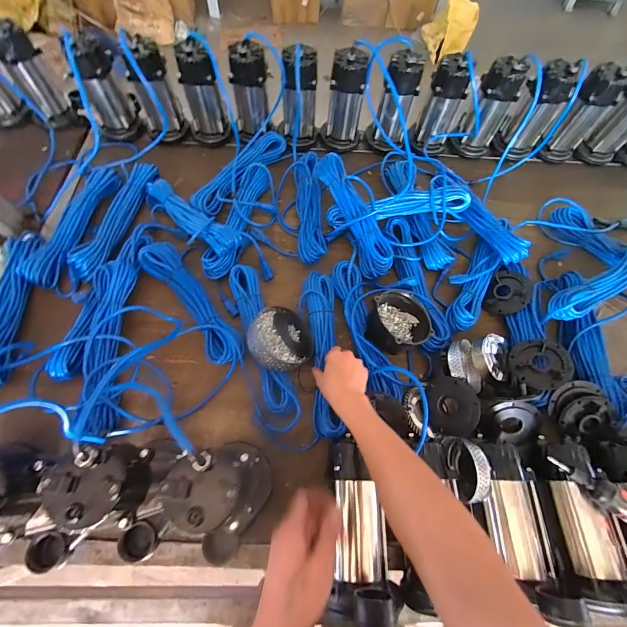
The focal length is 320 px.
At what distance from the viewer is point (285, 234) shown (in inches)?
33.59

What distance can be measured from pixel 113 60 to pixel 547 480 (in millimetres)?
1394

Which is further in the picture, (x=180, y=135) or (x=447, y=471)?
(x=180, y=135)

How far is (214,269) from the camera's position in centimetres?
74.6

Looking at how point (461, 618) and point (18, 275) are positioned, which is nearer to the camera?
point (461, 618)

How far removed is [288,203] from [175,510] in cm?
76.9

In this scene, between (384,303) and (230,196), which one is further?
(230,196)

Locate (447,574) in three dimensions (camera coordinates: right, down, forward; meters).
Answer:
(0.126, 0.246, 0.305)

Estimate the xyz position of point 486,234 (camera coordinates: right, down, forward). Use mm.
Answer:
(437, -201, 821)

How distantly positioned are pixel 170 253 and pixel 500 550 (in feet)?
2.790

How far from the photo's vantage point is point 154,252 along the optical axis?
743 mm

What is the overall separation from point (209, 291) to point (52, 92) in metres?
0.806

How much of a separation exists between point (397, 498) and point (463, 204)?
28.23 inches

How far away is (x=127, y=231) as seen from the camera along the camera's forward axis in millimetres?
836

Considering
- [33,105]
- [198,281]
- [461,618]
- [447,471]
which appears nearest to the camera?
[461,618]

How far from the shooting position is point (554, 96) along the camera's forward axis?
34.05 inches

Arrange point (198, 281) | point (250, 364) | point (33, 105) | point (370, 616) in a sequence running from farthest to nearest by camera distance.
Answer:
point (33, 105), point (198, 281), point (250, 364), point (370, 616)

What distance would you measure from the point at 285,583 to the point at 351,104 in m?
1.022

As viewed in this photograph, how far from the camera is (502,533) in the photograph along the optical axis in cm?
52.9

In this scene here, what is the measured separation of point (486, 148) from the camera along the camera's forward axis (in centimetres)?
100.4

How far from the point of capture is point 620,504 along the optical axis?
19.74 inches

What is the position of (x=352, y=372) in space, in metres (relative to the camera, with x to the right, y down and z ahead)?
(0.068, 0.101, 0.558)

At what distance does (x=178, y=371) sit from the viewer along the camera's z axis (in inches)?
27.12
